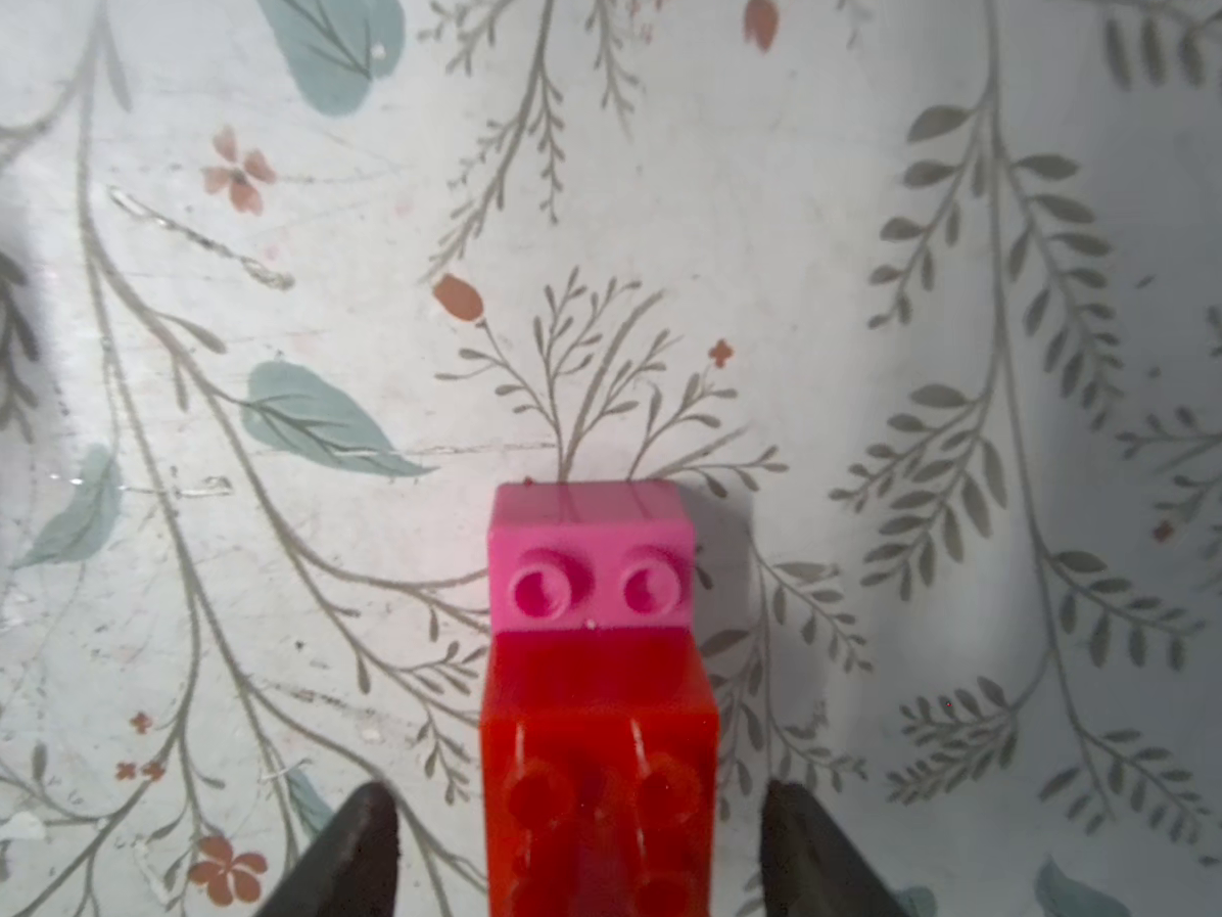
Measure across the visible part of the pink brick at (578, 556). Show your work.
Real size ≈ 3.1 cm
Endpoints: (490, 558), (693, 554)
Size in pixels = sqrt((693 - 490)^2 + (558 - 554)^2) = 203 px
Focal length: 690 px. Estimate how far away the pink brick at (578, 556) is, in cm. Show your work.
Depth = focal length * real size / size in pixels = 690 * 3.1 / 203 = 10.5 cm
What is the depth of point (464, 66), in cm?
10.5
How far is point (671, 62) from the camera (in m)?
0.107
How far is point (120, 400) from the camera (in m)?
0.115
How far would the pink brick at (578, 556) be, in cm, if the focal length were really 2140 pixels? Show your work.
Depth = focal length * real size / size in pixels = 2140 * 3.1 / 203 = 32.7 cm
